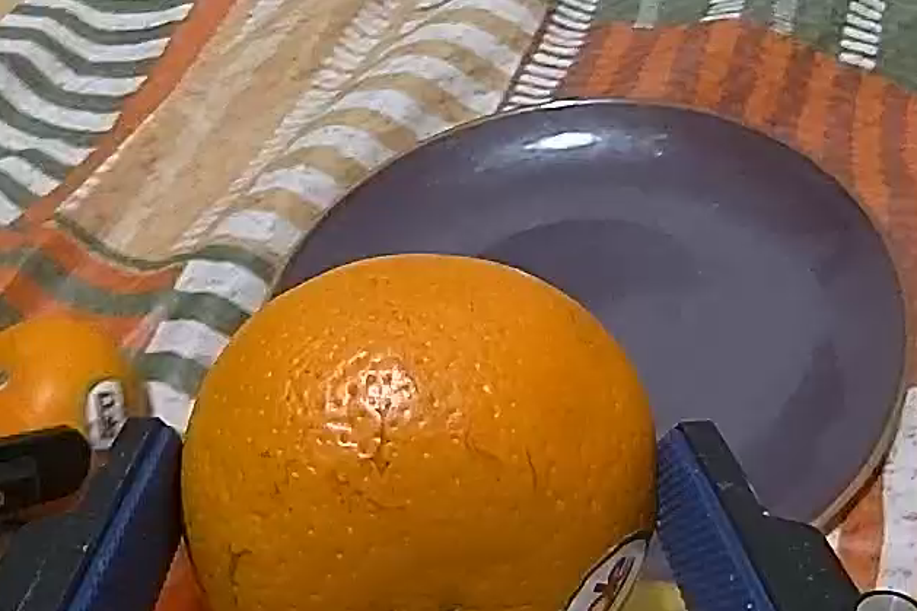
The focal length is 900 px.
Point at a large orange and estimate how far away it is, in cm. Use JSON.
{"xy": [417, 483], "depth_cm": 10.0}
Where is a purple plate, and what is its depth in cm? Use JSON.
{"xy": [789, 271], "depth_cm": 26.2}
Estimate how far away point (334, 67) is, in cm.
40.3
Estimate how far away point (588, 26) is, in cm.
39.0
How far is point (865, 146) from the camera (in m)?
0.332
